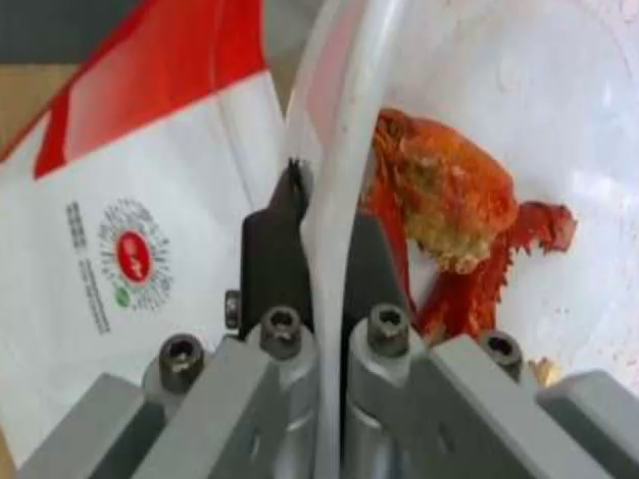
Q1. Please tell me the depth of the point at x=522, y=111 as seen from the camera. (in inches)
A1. roughly 7.8 inches

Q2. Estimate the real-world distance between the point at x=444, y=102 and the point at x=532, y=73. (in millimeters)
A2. roughly 34 millimeters

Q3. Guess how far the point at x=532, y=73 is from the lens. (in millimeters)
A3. roughly 195 millimeters

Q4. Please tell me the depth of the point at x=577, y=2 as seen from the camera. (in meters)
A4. roughly 0.188 meters

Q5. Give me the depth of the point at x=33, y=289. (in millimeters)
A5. roughly 310 millimeters

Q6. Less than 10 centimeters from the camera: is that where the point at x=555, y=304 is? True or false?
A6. false

